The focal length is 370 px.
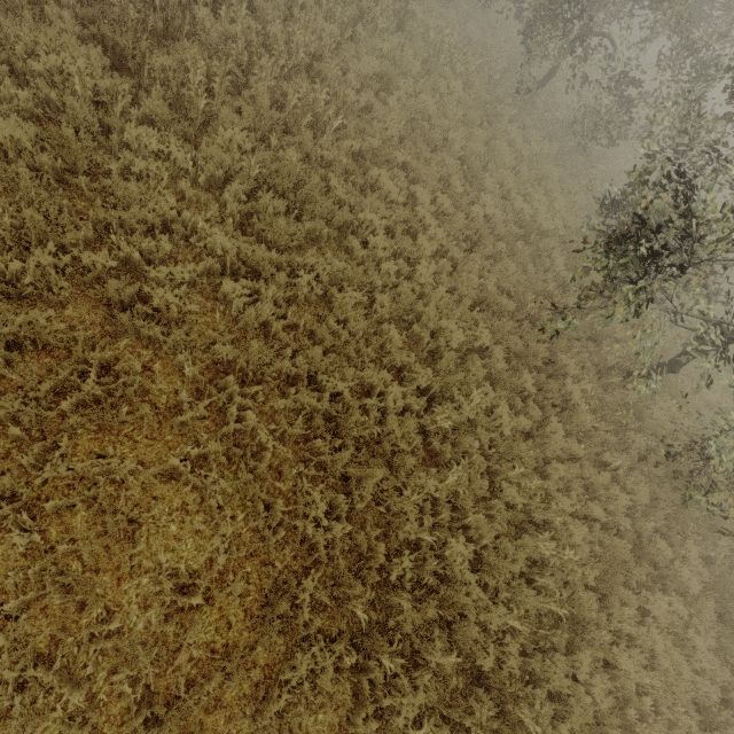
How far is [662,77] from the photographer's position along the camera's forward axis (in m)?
11.2

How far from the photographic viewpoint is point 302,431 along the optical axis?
5.06 metres

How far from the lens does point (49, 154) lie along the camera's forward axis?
497 cm

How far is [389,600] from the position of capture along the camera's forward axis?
493cm

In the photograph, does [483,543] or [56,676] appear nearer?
[56,676]

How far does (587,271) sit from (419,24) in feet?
39.2

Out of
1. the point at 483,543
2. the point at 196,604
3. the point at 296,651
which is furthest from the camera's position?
the point at 483,543

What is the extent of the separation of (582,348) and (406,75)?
9796 millimetres

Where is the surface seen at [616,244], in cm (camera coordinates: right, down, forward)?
(416, -204, 612)

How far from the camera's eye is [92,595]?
3652 millimetres

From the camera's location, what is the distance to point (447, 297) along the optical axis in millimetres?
7719

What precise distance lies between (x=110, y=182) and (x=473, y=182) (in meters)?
9.09

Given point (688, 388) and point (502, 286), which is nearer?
point (502, 286)

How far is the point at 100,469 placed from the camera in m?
3.89

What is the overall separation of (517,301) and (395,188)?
4022mm

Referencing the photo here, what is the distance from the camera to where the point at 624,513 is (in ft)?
27.0

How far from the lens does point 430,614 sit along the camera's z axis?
4.55 metres

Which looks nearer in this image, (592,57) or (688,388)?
(688,388)

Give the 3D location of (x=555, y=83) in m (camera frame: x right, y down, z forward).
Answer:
(10.07, -15.15, 19.59)

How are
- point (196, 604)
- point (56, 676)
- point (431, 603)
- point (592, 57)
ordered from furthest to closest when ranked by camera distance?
point (592, 57) > point (431, 603) > point (196, 604) > point (56, 676)

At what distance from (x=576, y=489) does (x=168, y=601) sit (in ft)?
24.1

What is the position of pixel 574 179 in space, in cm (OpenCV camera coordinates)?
(860, -779, 1524)

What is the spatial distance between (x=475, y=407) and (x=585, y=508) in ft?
12.1
